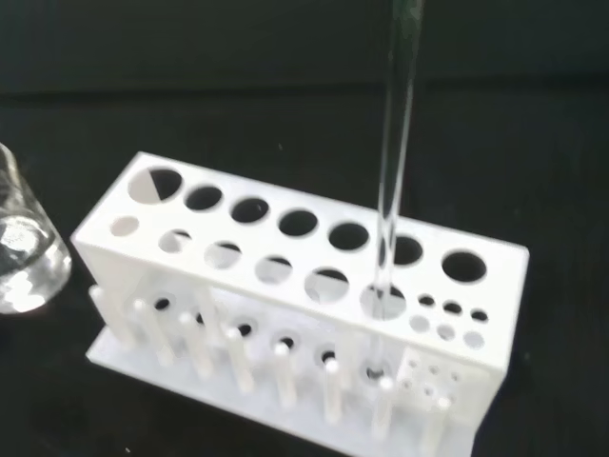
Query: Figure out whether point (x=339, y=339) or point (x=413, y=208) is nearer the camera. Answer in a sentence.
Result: Point (x=339, y=339) is nearer.
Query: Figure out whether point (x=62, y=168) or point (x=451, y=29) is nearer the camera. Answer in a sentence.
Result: Point (x=62, y=168) is nearer.
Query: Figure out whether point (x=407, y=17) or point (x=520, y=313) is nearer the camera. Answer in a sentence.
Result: Point (x=407, y=17) is nearer.
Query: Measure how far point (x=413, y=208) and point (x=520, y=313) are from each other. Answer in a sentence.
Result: It comes to 105 mm.
